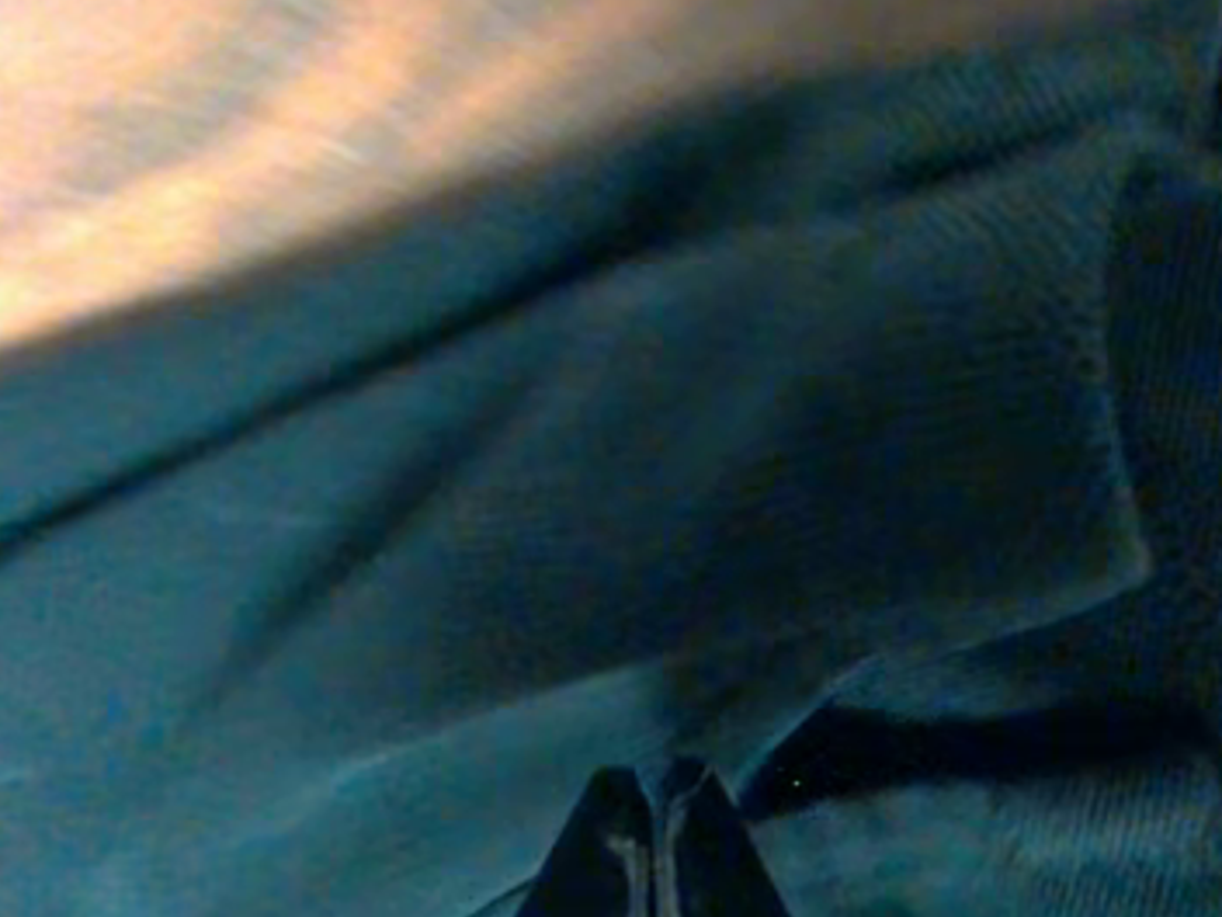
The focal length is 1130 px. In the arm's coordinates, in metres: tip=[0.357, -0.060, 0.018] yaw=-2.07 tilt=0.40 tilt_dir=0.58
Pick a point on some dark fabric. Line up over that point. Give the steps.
Dark fabric: pixel (782, 460)
Where the gripper would land: (729, 730)
Gap right in the picture ≈ 0.004 m
Gap up in the picture ≈ 0.030 m
Picture right, in the arm's axes = (cos(yaw), sin(yaw)) = (cos(-2.07), sin(-2.07)) = (-0.479, -0.878)
Picture up, in the arm's axes = (-sin(yaw), cos(yaw)) = (0.878, -0.479)
Move = gap right × picture right + gap up × picture up = 0.004 × (-0.479, -0.878) + 0.030 × (0.878, -0.479) = (0.024, -0.018) m
New position = tip + move = (0.357, -0.060) + (0.024, -0.018) = (0.381, -0.078) m
Distance to move = √(0.024² + (-0.018)²) = 0.030 m
Lined up to begin with (within 0.02 m)? 0.030 ≥ 0.02, so no
